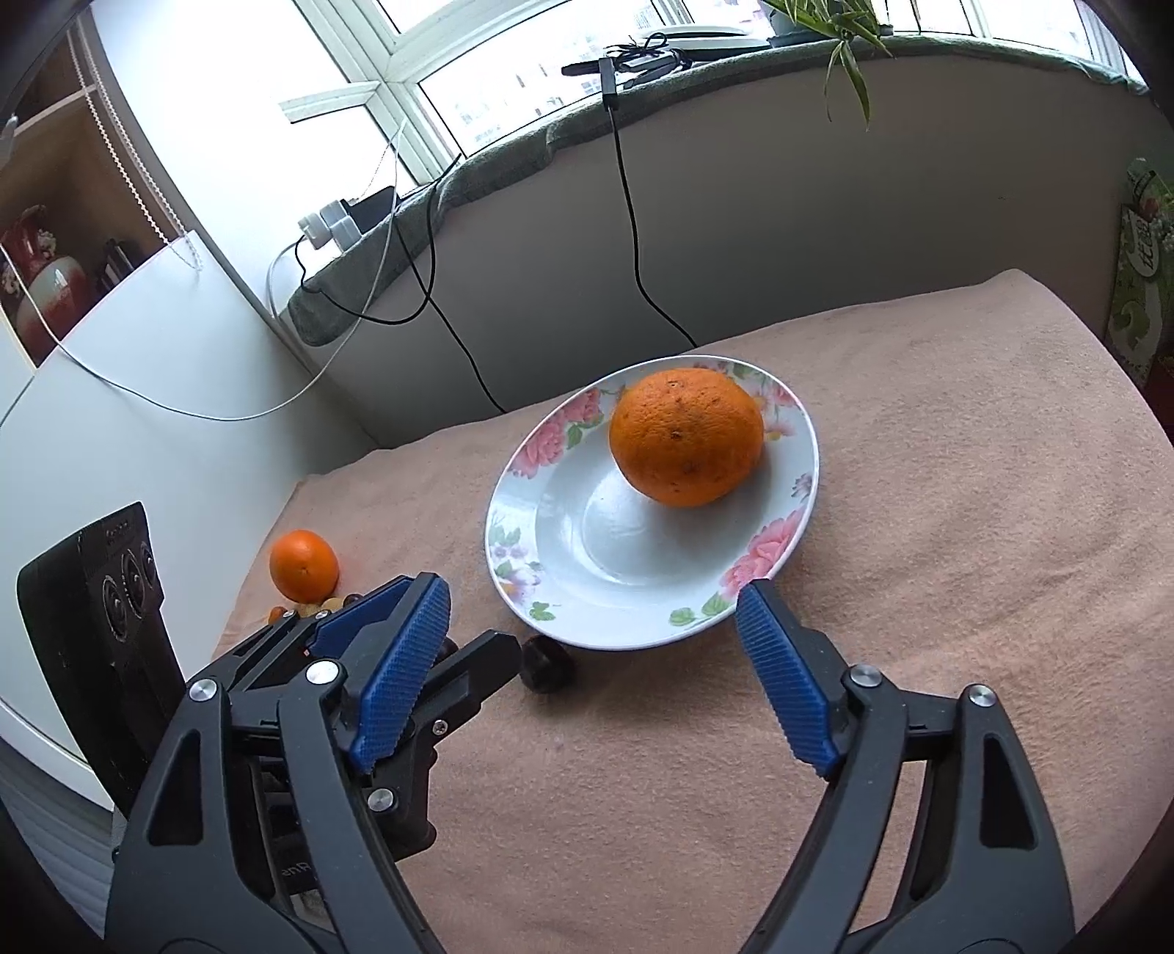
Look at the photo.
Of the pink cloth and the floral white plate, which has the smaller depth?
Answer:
The pink cloth
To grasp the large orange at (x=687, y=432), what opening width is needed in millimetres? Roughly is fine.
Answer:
71 mm
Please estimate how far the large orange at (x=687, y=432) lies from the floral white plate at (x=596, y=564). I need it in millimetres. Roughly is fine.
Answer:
87 mm
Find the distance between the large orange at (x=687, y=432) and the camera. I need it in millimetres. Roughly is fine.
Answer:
191 mm
